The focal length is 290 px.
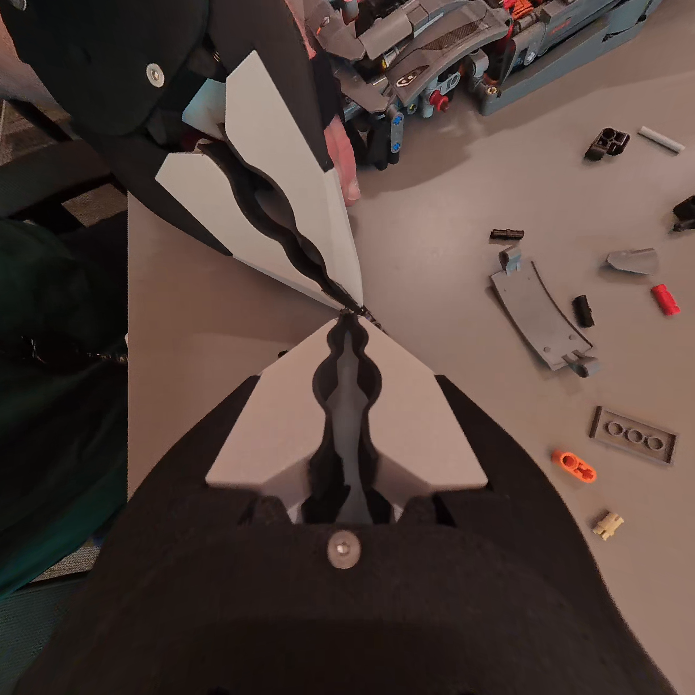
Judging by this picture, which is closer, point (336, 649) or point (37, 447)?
point (336, 649)

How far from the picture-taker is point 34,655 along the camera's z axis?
10.76 inches

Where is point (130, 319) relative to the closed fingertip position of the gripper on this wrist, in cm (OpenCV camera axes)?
(-13.9, -0.3, 3.4)

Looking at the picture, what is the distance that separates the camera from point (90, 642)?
0.040 m

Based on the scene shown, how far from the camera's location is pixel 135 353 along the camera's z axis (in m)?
0.181

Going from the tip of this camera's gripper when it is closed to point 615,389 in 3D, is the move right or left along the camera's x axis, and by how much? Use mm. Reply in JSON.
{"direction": "right", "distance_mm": 128}

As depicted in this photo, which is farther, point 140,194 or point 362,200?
point 362,200

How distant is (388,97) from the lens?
0.506 feet

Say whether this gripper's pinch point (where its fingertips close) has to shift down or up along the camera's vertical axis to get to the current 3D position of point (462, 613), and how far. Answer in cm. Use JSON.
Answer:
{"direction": "down", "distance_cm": 5.4}

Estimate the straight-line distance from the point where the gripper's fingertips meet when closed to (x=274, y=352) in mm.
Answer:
49

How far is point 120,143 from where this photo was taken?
4.50 inches

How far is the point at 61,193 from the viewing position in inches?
16.29

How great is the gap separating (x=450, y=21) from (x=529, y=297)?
14.0 centimetres

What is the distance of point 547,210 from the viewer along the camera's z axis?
0.163 m

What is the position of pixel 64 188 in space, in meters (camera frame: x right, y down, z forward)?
(-0.398, -0.224, 0.411)

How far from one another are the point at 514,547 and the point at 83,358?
0.325m

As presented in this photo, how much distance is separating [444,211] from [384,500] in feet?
0.535

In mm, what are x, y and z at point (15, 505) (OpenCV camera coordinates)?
(-242, 115, 213)

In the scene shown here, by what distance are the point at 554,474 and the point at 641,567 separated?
4.6 cm

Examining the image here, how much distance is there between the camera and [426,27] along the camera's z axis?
0.144m

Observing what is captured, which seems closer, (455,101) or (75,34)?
(75,34)

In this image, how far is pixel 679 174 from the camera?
15.6 centimetres

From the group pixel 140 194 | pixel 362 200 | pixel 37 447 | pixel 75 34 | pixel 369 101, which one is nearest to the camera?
pixel 75 34

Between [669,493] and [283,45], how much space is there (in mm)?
231

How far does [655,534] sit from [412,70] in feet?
0.793

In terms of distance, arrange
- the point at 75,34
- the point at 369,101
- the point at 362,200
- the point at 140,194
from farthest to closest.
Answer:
the point at 362,200 → the point at 369,101 → the point at 140,194 → the point at 75,34

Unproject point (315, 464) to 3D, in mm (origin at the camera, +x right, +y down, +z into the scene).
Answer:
(-8, 28, 69)
